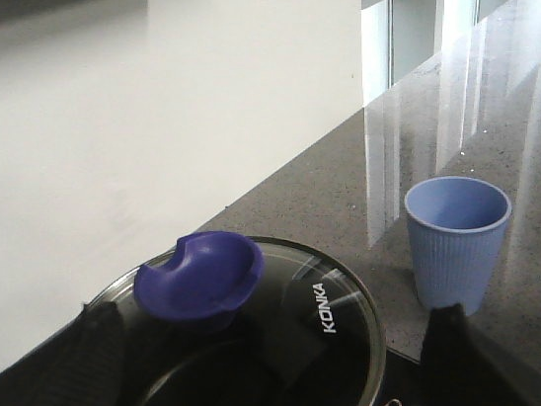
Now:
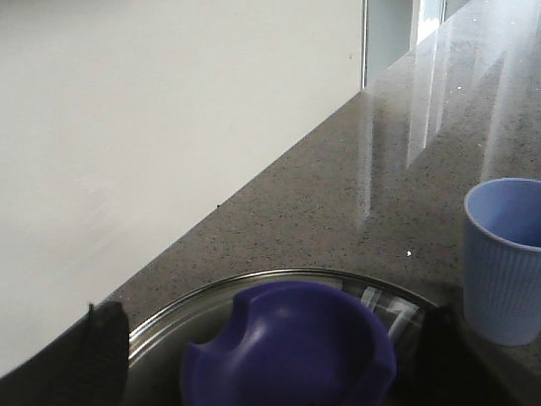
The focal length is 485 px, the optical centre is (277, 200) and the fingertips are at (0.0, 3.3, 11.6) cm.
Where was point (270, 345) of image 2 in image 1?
[195, 268]
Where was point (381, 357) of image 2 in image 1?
[254, 269]
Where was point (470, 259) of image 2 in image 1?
[411, 243]
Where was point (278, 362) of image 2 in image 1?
[197, 276]
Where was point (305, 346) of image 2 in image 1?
[215, 268]
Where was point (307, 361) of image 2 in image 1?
[214, 276]
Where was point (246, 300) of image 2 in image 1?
[184, 242]
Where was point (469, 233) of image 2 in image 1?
[408, 221]
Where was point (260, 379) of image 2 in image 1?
[184, 285]
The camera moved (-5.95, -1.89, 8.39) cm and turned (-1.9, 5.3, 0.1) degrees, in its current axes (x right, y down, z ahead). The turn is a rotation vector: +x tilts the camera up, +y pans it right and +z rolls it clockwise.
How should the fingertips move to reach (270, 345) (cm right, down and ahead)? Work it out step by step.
In image 1: (195, 268)
Lens distortion: small
With the camera's turn undone = (195, 268) rotated by (1.9, -5.3, -0.1) degrees = (149, 253)
Parallax in x = 149 − 270 = -121 px
Pixels from centre = 149 − 277 = -128 px
Depth = (focal length × move right − pixels from centre × move ahead) / parallax = (485 × (-5.95) − (-128) × 8.39) / (-121) = (-2885.75 − (-1073.92)) / (-121) = -1811.83 / (-121) = 15.0 cm
Right of the camera = (x − centre x) × depth / focal length = (270 − 277) × 15.0 / 485 = -0.2 cm
Down from the camera = (y − centre y) × depth / focal length = (345 − 200) × 15.0 / 485 = 4.5 cm
From the fingertips = (right, down, depth) − fingertips = (-0.2, 4.5, 15.0) − (0.0, 3.3, 11.6) = (-0.2, 1.2, 3.4) cm
Between the fingers? no
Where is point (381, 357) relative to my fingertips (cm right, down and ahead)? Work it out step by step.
In image 1: (254, 269)
Lens distortion: small
With the camera's turn undone = (254, 269) rotated by (1.9, -5.3, -0.1) degrees = (209, 253)
Parallax in x = 209 − 381 = -172 px
Pixels from centre = 209 − 277 = -68 px
Depth = (focal length × move right − pixels from centre × move ahead) / parallax = (485 × (-5.95) − (-68) × 8.39) / (-172) = (-2885.75 − (-570.52)) / (-172) = -2315.23 / (-172) = 13.5 cm
Right of the camera = (x − centre x) × depth / focal length = (381 − 277) × 13.5 / 485 = 2.9 cm
Down from the camera = (y − centre y) × depth / focal length = (357 − 200) × 13.5 / 485 = 4.4 cm
From the fingertips = (right, down, depth) − fingertips = (2.9, 4.4, 13.5) − (0.0, 3.3, 11.6) = (2.9, 1.1, 1.9) cm
Between the fingers? maybe
